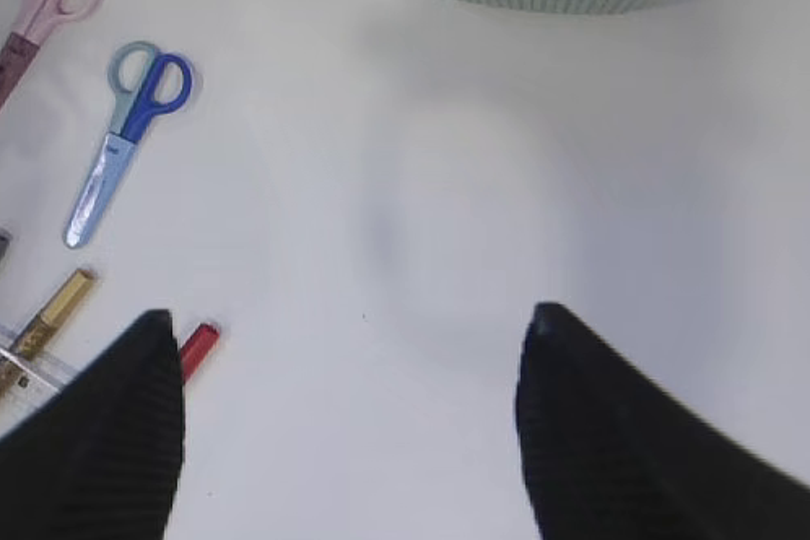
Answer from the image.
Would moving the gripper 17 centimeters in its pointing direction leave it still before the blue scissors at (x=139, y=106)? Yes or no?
Yes.

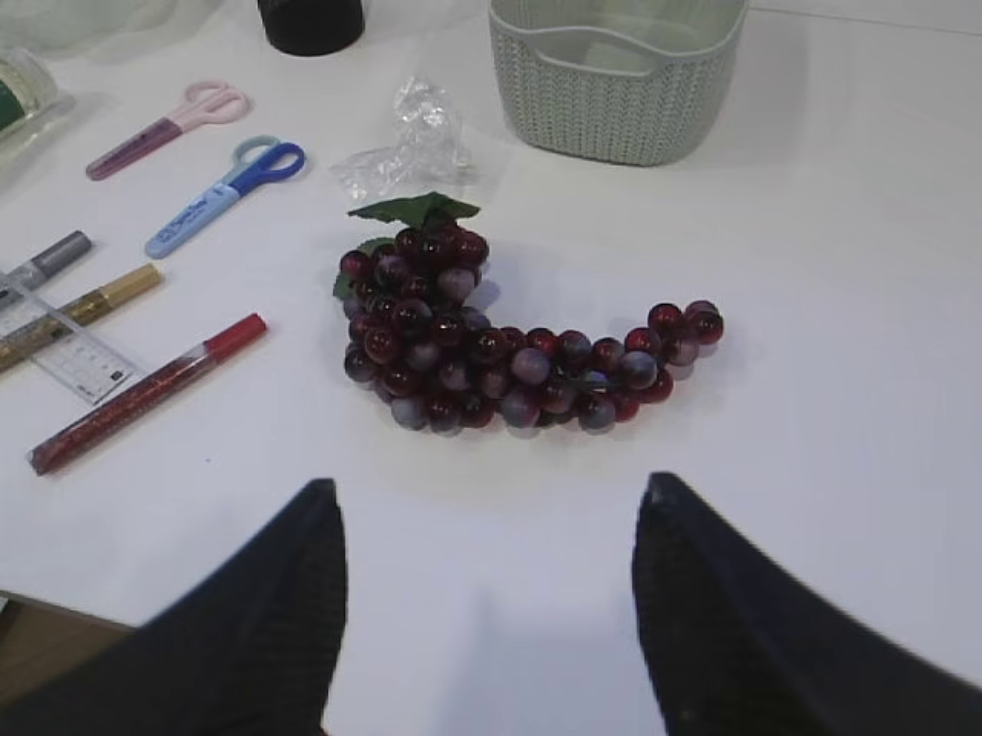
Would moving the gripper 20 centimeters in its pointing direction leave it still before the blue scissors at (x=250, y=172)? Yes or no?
Yes.

